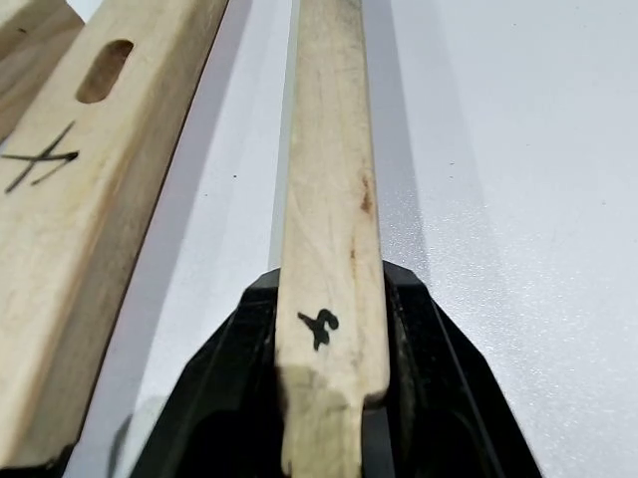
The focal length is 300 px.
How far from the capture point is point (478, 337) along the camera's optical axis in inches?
3.68

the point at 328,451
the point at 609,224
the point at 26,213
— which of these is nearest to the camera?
the point at 328,451

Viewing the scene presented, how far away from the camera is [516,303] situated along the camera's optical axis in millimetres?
98

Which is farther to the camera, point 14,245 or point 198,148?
point 198,148

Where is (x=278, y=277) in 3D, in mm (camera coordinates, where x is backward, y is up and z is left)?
(-78, -6, 13)

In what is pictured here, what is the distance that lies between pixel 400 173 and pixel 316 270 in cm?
6.9

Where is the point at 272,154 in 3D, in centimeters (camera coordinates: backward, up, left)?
(-12.7, 4.2, 2.4)

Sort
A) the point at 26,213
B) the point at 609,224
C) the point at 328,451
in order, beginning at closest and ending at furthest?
the point at 328,451, the point at 26,213, the point at 609,224

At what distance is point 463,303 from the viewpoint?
9.8 cm

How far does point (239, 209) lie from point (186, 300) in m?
0.038

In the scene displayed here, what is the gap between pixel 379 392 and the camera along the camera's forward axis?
61 mm

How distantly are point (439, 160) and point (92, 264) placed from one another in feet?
0.400

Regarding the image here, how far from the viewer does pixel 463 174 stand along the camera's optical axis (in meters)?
0.120

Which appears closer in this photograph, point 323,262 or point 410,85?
point 323,262

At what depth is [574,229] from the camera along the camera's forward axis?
0.357 ft

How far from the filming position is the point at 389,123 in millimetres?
131

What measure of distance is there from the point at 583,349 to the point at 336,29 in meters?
0.137

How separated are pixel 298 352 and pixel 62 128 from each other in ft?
0.348

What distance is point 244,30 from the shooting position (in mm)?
159

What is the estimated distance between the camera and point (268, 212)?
4.56 inches

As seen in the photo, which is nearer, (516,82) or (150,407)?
(150,407)

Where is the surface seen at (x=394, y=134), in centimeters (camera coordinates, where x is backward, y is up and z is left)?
(-12.8, 5.0, -2.7)

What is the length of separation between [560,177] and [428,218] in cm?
5.7
